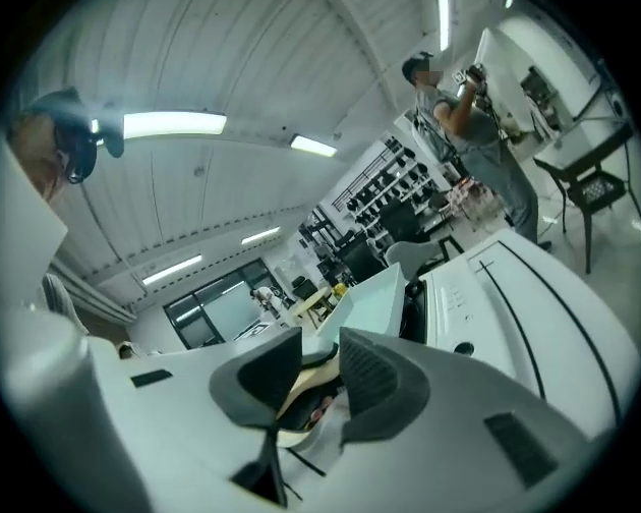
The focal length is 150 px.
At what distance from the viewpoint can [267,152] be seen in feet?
6.39

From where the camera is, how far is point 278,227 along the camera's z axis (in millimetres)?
3954

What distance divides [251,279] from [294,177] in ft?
9.79

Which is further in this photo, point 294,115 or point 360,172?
point 360,172

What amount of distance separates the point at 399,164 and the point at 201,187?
11.102 ft

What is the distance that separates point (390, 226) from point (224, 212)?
273.7 cm

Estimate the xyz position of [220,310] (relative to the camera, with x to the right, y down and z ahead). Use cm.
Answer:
(-269.5, 147.4, 359.8)

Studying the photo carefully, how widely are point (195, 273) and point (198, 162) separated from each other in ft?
10.32

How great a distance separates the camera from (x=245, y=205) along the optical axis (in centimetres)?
273.8

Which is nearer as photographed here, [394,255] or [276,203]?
[394,255]

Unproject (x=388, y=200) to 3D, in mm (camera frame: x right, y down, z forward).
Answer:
(1377, -1147, 2882)

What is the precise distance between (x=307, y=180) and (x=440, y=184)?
2858 millimetres

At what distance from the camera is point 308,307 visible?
5.186 ft

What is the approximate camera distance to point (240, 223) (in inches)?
119.46

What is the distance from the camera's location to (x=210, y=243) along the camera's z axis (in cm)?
279.1

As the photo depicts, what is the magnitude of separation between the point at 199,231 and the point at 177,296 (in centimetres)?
202.9

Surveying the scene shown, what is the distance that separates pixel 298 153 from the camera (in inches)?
85.23

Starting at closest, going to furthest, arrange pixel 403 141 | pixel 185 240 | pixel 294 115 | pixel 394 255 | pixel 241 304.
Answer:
1. pixel 394 255
2. pixel 294 115
3. pixel 185 240
4. pixel 403 141
5. pixel 241 304

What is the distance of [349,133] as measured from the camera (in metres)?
2.69

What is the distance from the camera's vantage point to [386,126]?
109.25 inches

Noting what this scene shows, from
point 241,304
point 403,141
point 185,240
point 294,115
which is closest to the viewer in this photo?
point 294,115

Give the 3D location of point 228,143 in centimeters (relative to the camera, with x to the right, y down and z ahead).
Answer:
(-94.8, -117.0, 122.8)

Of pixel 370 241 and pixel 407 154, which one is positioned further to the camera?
pixel 370 241
